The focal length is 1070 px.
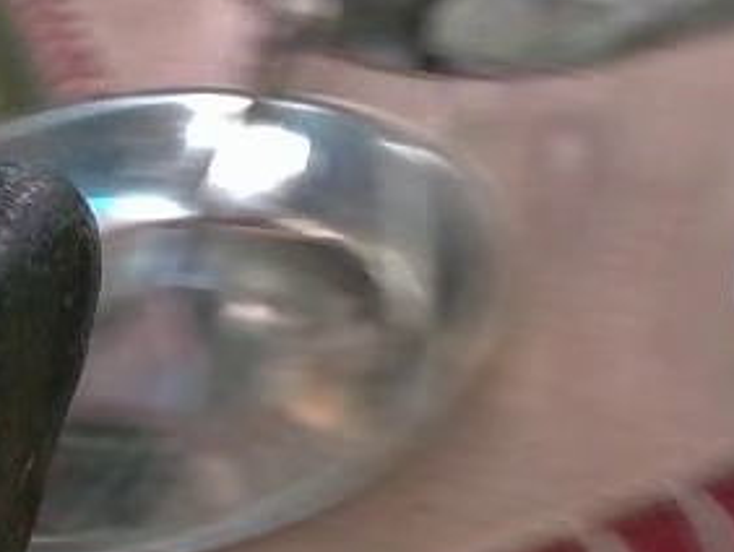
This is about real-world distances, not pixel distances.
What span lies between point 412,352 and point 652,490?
2.25 inches

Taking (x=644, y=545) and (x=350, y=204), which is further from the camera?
(x=350, y=204)

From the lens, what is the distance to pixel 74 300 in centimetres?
9.9

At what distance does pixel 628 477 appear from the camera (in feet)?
0.63

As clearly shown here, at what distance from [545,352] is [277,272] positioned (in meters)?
0.07

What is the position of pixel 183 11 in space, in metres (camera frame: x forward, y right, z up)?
(0.385, -0.069, 0.099)

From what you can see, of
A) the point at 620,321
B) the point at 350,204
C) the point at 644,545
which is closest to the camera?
the point at 644,545

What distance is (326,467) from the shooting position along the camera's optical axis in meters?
0.19

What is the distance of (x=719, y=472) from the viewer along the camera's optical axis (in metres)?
0.19

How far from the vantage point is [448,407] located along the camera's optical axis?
0.21m

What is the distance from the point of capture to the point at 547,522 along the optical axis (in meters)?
0.19

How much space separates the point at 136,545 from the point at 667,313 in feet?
0.38

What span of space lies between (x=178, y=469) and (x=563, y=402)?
74 mm

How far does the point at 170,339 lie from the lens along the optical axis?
0.744ft

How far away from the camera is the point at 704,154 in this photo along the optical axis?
0.28m

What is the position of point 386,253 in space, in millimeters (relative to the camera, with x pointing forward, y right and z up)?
(247, 4, 6)

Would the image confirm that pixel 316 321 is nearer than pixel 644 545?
No

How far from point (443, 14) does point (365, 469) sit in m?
0.49

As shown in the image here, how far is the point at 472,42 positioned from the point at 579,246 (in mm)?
379

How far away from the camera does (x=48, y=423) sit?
93 mm

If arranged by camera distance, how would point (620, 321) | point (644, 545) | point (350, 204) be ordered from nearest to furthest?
point (644, 545) < point (620, 321) < point (350, 204)

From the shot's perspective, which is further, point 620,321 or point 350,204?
point 350,204

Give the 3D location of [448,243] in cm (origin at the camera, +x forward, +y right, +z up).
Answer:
(24.5, 1.9, 0.8)
